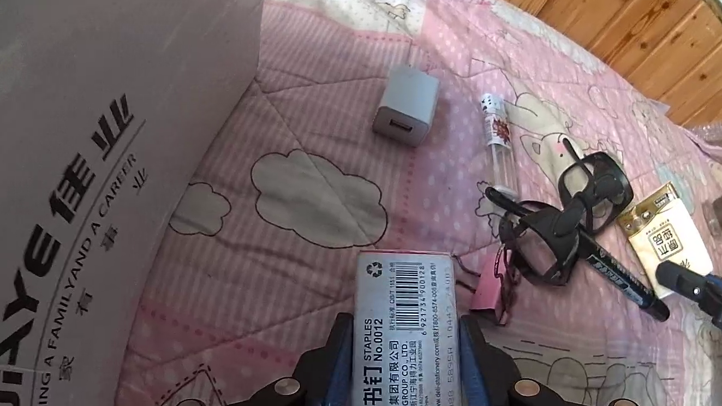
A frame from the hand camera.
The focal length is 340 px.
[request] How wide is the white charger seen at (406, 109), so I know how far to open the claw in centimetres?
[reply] 3.0 cm.
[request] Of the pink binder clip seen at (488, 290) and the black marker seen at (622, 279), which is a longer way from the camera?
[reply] The black marker.
